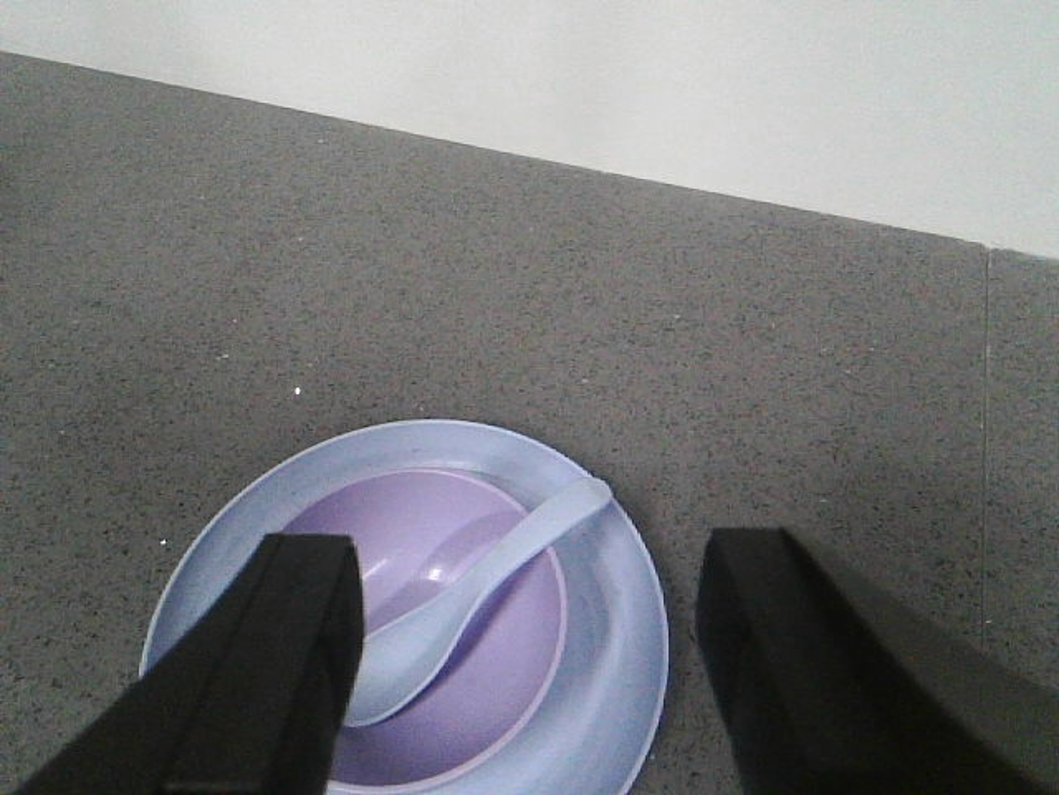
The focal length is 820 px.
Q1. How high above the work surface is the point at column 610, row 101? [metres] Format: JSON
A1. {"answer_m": 0.058}

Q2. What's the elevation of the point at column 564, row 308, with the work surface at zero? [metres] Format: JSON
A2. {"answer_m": 0.000}

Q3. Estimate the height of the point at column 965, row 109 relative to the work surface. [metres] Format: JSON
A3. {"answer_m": 0.091}

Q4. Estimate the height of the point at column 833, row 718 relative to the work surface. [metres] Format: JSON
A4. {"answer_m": 0.283}

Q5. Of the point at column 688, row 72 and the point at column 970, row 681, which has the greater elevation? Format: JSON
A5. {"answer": "point at column 970, row 681"}

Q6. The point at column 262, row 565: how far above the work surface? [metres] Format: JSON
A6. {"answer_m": 0.274}

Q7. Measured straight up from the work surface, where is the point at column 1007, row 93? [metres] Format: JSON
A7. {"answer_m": 0.106}

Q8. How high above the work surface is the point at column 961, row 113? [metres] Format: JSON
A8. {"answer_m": 0.088}

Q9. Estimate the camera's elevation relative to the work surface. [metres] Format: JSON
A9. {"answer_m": 0.364}

